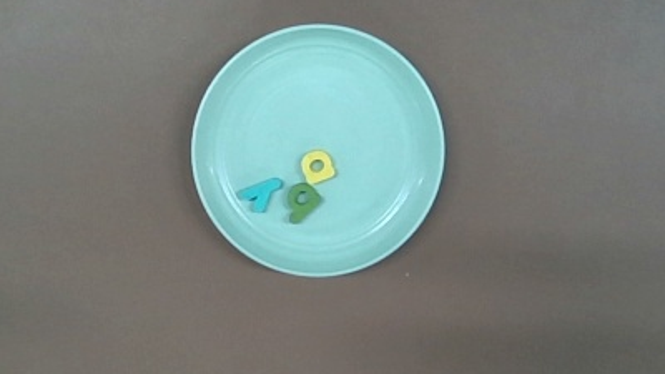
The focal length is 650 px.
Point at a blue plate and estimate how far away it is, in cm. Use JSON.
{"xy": [313, 87], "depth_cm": 51.4}
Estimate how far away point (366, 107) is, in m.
0.516
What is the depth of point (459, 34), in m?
0.510
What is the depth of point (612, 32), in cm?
50.8
